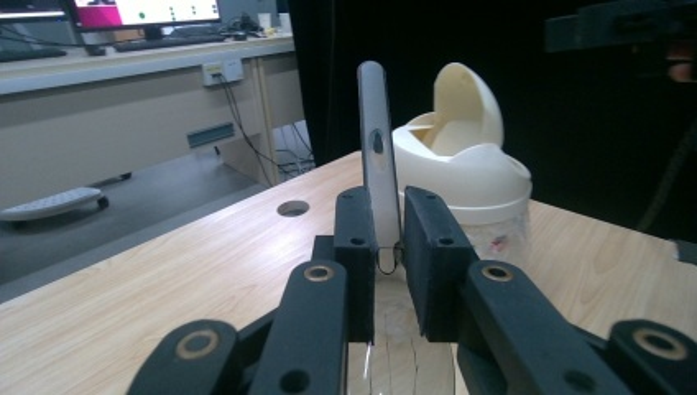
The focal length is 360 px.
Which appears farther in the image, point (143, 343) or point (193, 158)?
point (193, 158)

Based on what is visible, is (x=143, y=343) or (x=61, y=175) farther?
(x=61, y=175)

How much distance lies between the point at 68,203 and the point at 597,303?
1.984 metres

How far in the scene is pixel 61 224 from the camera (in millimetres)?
1615

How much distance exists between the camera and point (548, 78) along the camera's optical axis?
90.7 centimetres

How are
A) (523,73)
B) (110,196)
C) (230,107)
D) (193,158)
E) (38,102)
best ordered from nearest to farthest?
(523,73)
(38,102)
(230,107)
(110,196)
(193,158)

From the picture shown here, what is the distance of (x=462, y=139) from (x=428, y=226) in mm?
255

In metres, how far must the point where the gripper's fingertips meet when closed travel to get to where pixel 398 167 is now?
0.181

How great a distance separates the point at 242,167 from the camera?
1.983 metres

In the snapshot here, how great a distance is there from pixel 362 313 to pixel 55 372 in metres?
0.376

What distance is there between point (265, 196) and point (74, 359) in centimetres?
32.0

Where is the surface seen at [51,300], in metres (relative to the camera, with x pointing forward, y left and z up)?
(0.394, 0.331, -0.114)

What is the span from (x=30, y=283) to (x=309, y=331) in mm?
1706

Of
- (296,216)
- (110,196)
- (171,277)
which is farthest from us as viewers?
(110,196)

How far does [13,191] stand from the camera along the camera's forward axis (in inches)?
45.29

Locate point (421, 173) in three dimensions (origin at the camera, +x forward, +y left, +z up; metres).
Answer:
(0.276, -0.056, 0.019)

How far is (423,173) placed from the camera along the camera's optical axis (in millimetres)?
275

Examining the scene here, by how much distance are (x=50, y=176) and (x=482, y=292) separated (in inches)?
60.44

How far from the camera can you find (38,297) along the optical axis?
40.0 centimetres

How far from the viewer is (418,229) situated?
8.9cm

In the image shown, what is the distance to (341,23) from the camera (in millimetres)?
1368

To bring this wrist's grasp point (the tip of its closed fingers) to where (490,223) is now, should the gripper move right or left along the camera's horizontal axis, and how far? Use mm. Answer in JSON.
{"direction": "right", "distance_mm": 101}

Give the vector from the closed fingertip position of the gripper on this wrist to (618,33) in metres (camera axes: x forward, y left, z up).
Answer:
(0.094, -0.149, 0.104)

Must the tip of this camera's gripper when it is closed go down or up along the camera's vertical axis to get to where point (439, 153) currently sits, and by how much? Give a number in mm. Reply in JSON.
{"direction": "up", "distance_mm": 49}

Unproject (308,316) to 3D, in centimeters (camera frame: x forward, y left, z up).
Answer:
(5.8, 0.7, -1.9)

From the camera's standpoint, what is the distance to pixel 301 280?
2.65 inches
